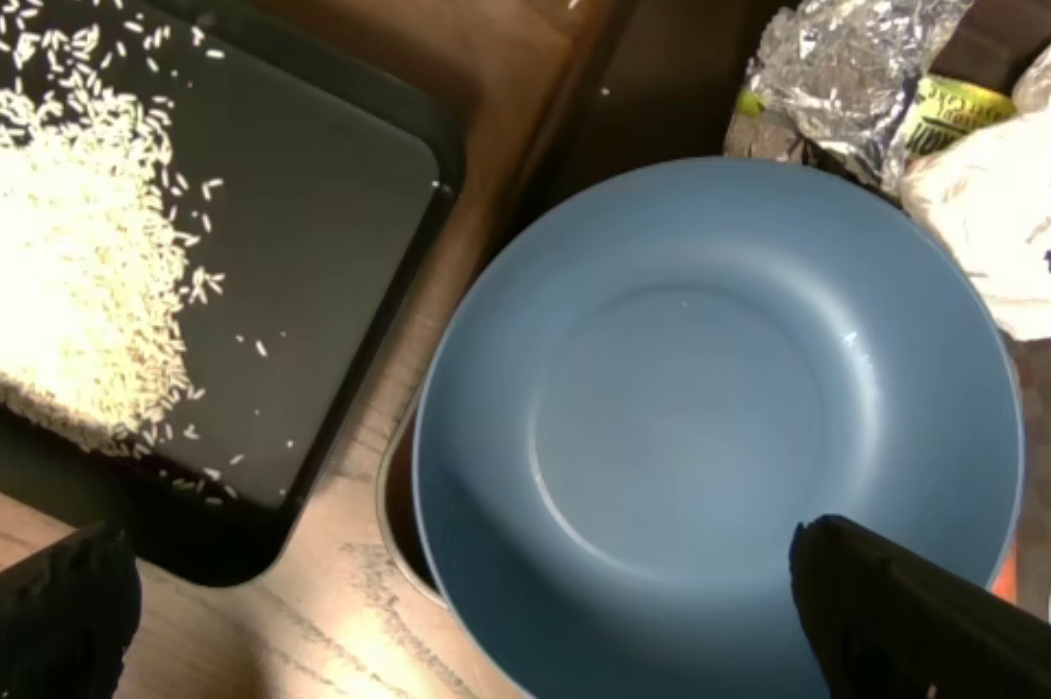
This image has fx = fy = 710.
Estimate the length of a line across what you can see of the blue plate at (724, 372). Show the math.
True span ≈ 19.8 cm
Opposite edges: (418, 429), (1021, 429)
Span in pixels = 1021 − 418 = 603 px
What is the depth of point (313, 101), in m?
0.27
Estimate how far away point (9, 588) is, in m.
0.07
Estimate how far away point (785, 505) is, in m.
0.28
